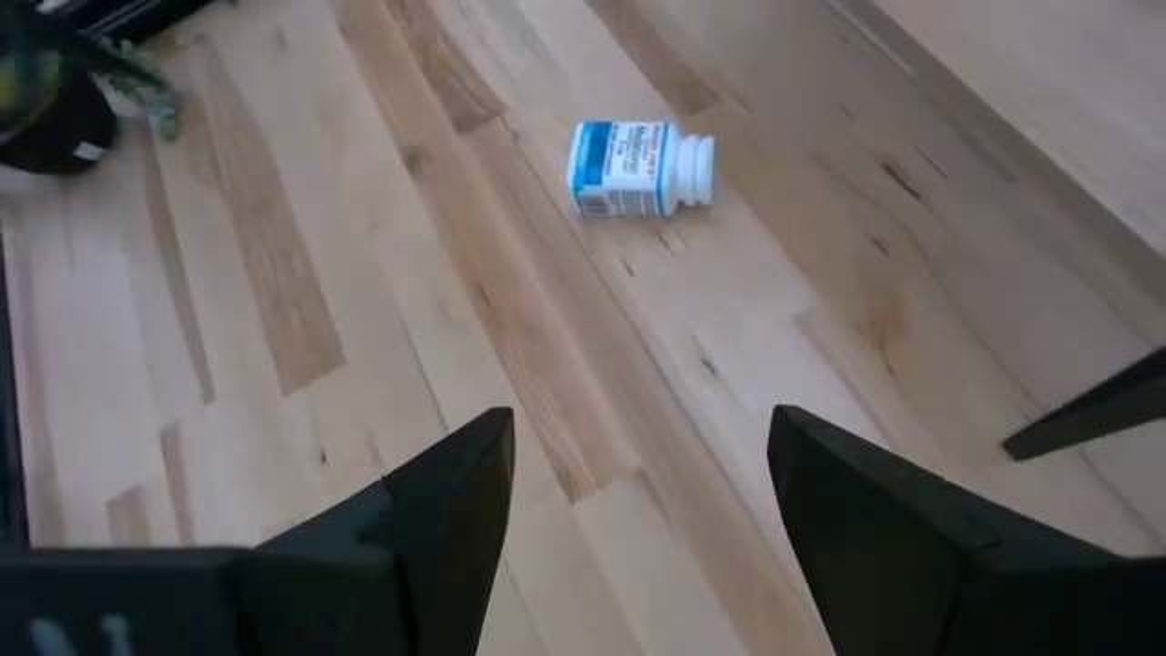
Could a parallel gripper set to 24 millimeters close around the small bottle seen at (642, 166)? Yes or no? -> No
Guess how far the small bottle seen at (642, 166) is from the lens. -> 33.6 centimeters
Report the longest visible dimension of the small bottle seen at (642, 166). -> 8.2 centimeters
